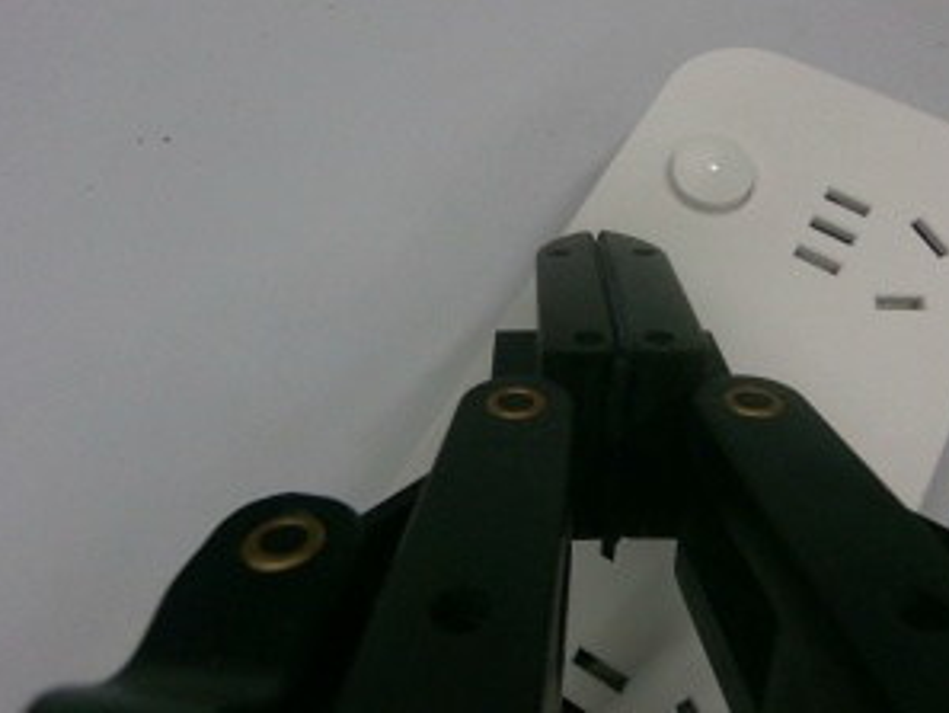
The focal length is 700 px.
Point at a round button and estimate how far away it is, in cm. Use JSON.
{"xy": [717, 171], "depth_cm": 12.3}
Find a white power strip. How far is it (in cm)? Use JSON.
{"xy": [864, 311], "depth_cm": 11.3}
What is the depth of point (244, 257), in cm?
15.8
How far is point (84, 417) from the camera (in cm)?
14.5
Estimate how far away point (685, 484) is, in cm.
8.2
